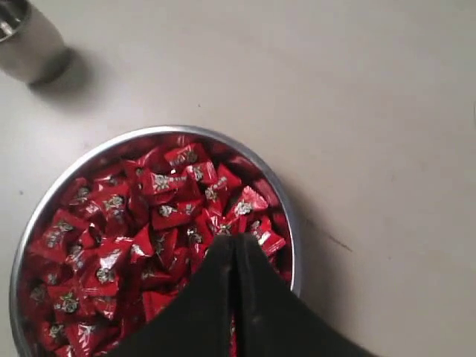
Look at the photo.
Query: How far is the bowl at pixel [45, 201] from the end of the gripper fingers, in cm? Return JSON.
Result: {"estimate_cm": 25.5}
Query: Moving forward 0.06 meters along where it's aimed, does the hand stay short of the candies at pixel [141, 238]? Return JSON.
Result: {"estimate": true}
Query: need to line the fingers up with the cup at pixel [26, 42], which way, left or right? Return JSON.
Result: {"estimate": "left"}
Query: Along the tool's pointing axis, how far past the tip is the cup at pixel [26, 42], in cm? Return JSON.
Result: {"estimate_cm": 28.6}
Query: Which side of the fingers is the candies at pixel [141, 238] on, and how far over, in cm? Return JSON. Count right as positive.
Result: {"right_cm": -7.0}
